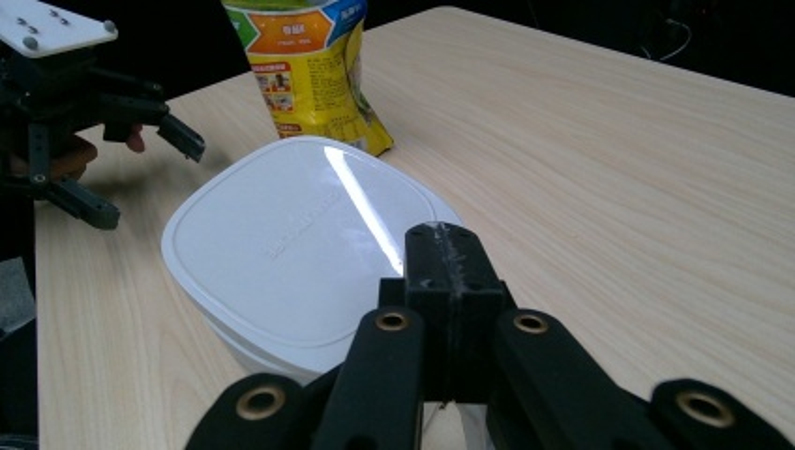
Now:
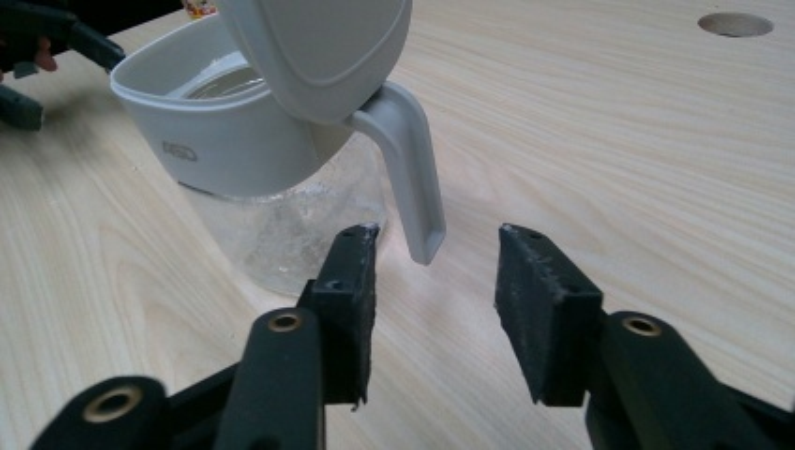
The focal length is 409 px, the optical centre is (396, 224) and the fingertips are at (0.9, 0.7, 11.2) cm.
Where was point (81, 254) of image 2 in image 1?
[141, 363]
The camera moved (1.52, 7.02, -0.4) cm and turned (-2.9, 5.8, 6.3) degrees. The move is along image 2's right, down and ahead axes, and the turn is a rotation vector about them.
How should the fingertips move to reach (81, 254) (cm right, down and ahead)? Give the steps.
Same point in image 1: (141, 363)
Lens distortion: small
Without the rotation = (141, 363) rotated by (2.9, -5.8, -6.3) degrees = (102, 380)
Disparity in y = 380 − 254 = 126 px
Pixels from centre = 380 − 224 = 156 px
Depth = (focal length × move down − pixels from centre × move ahead) / disparity = (409 × 7.02 − 156 × (-0.4)) / 126 = (2871.18 − (-62.4)) / 126 = 2933.58 / 126 = 23.3 cm
Right of the camera ≈ -18.2 cm
Down from the camera ≈ 1.7 cm
From the fingertips = (right, down, depth) − fingertips = (-18.2, 1.7, 23.3) − (0.9, 0.7, 11.2) = (-19.1, 1.0, 12.1) cm
Is that point where the fingertips would close? no
